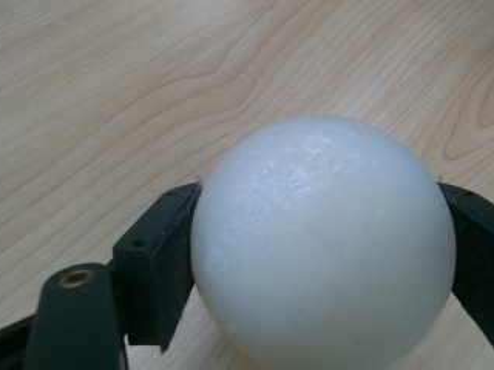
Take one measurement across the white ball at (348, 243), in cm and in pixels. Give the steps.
True size: about 6.3 cm
Edge pixels: (192, 243), (454, 243)
Size in the image = 454 - 192 = 262 px
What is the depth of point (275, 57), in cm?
18.3
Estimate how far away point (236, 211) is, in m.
0.08
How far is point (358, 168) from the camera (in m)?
0.08
